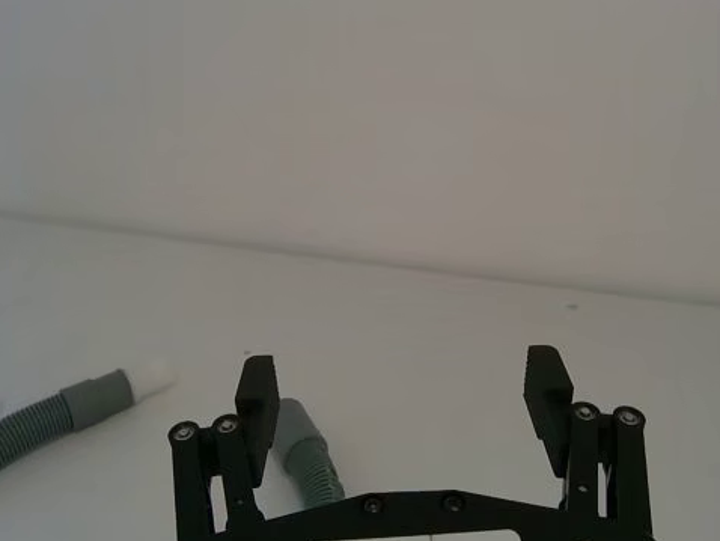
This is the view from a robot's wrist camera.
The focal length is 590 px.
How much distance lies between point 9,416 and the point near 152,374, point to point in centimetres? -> Approx. 8.9 cm.
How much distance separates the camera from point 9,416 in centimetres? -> Approx. 34.4 cm.
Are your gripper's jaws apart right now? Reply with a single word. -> Yes
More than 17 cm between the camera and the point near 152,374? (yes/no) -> Yes.
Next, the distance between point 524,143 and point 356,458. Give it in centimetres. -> Approx. 29.1 cm.
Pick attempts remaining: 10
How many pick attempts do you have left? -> I have 10 pick attempts left.
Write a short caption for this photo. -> A black gripper is held open over a pale surface with grey ribbed hose lying on it.
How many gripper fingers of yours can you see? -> I can see two gripper fingers.
